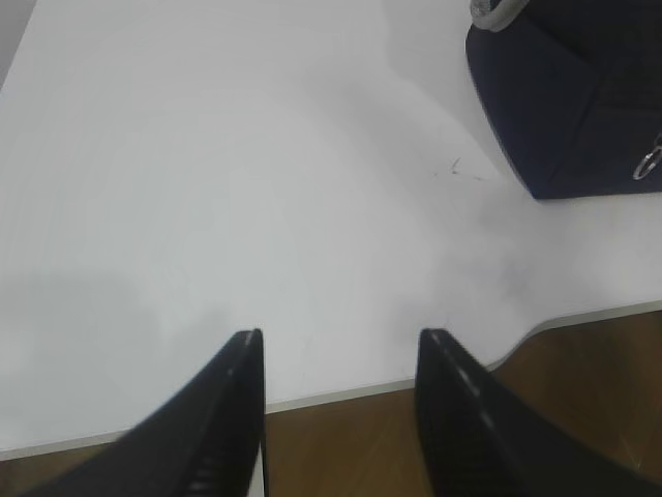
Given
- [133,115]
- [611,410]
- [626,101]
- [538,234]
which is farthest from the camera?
[611,410]

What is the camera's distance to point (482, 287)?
0.379 metres

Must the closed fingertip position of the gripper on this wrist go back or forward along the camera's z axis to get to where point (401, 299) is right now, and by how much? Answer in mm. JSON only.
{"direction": "forward", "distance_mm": 255}

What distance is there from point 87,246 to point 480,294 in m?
0.313

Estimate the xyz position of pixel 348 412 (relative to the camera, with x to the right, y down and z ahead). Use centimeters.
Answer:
(1.1, 12.2, 34.5)

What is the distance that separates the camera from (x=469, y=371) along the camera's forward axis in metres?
0.094

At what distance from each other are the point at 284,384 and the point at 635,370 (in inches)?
41.04

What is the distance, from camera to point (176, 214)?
434 mm

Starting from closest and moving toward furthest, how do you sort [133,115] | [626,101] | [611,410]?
[626,101]
[133,115]
[611,410]

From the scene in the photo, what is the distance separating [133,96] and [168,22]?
0.138m

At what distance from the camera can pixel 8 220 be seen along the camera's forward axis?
0.438m

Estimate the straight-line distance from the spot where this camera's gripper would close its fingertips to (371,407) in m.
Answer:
0.237

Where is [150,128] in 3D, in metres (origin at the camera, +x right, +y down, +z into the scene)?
(-0.177, -0.100, 0.500)

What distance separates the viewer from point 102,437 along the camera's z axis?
0.327 metres

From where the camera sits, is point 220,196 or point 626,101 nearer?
point 626,101

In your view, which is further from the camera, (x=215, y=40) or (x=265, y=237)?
(x=215, y=40)

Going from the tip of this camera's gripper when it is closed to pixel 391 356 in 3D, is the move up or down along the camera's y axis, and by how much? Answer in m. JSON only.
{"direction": "down", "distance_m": 0.054}

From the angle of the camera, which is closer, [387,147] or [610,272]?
[610,272]

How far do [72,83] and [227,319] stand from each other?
1.143ft

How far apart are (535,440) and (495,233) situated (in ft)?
1.150

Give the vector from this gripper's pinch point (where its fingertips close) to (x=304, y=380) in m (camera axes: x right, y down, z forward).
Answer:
(-0.020, 0.069, 0.222)

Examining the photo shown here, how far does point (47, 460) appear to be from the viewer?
12.96 inches

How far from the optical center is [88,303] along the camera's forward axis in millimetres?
386

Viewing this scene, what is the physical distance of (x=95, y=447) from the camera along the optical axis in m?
0.327

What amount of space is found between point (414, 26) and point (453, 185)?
0.803 ft

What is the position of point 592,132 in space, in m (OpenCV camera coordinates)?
(0.180, -0.068, 0.354)

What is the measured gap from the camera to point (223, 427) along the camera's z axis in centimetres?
8.3
